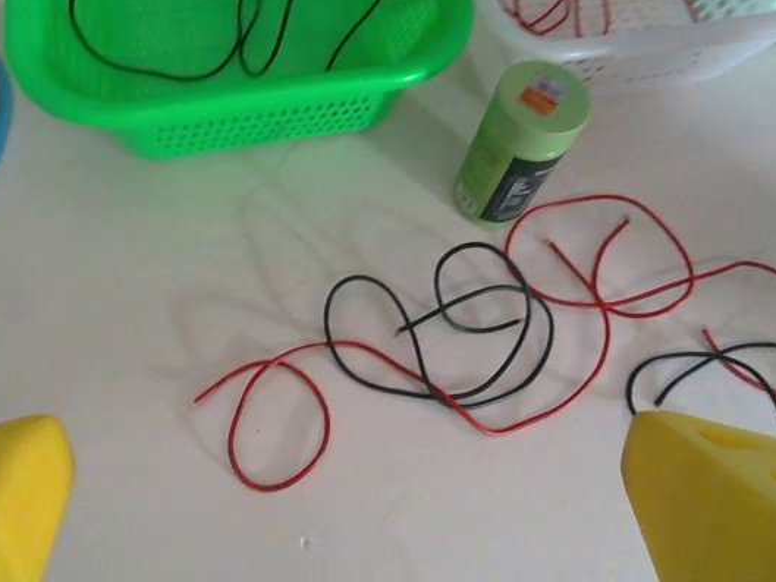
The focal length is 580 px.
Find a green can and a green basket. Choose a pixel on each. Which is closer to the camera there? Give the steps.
Green can: pixel (539, 109), depth ≈ 29.4 cm
Green basket: pixel (145, 18), depth ≈ 44.1 cm
Compare the depths: 29.4 < 44.1
Closer: green can
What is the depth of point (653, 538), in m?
0.087
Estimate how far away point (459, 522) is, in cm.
30.1
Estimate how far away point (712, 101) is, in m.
0.442
